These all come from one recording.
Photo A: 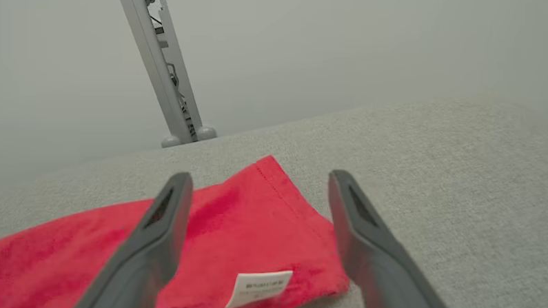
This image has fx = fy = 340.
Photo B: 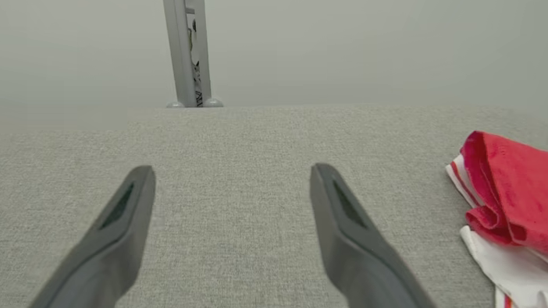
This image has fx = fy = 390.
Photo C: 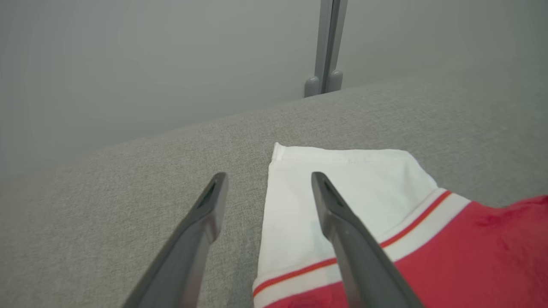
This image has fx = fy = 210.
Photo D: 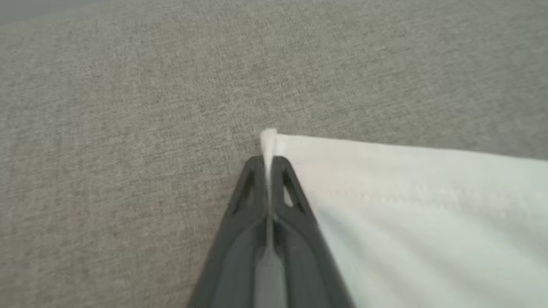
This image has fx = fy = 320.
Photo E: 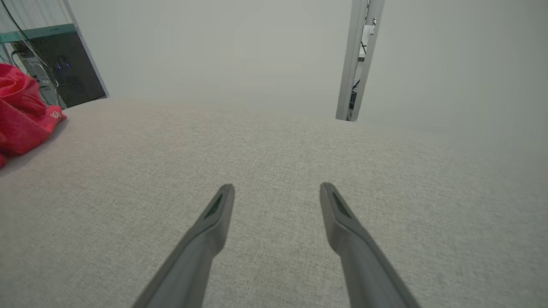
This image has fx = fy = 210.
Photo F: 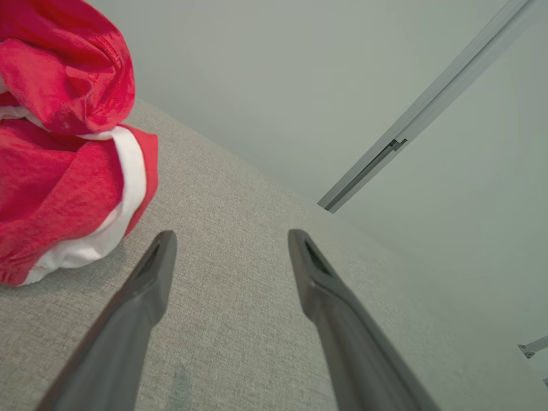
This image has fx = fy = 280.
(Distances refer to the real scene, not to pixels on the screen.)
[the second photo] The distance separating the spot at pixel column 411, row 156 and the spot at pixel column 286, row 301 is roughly nineteen centimetres.
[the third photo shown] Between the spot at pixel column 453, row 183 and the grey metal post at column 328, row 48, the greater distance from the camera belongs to the grey metal post at column 328, row 48.
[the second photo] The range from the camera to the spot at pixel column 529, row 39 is sixty-eight centimetres.
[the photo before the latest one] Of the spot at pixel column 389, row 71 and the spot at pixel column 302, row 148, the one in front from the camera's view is the spot at pixel column 302, row 148.
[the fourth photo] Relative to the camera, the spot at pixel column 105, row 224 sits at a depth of ten centimetres.
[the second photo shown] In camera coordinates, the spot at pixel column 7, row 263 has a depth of twenty-three centimetres.
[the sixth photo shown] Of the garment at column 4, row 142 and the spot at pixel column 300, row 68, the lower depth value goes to the garment at column 4, row 142.
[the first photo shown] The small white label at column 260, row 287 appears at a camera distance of seventeen centimetres.
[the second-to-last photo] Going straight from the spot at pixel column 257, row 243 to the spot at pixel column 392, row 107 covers fifty-six centimetres.
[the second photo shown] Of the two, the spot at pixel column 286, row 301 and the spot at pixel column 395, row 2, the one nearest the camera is the spot at pixel column 286, row 301.
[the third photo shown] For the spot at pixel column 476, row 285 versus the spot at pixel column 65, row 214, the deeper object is the spot at pixel column 65, row 214.
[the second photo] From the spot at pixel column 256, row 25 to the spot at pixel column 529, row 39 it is forty-six centimetres.
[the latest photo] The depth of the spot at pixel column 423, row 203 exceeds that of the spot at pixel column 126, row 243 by fifty-nine centimetres.
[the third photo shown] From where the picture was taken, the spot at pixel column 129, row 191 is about twenty centimetres away.
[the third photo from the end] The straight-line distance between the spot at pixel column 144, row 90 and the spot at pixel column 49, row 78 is four centimetres.
